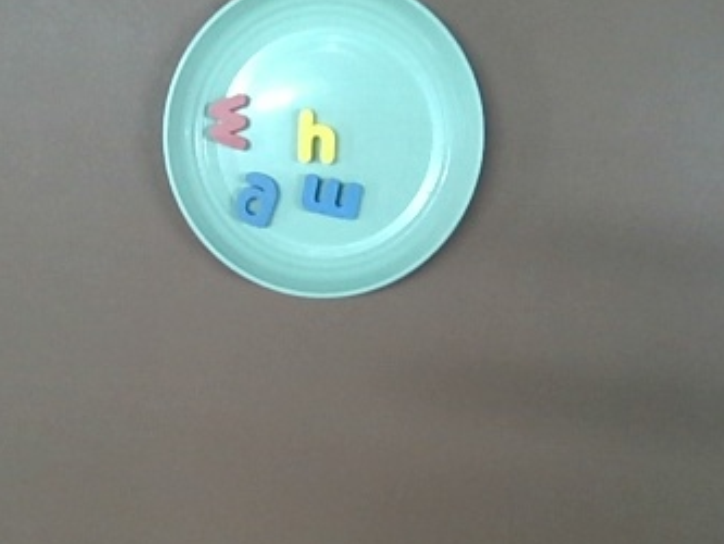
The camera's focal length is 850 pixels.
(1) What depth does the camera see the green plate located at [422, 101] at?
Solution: 541 millimeters
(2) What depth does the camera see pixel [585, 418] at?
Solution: 580 millimeters
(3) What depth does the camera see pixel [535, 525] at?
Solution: 593 millimeters
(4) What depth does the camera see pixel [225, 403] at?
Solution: 580 millimeters
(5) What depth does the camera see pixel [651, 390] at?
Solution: 577 millimeters
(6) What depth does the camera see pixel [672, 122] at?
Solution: 550 millimeters
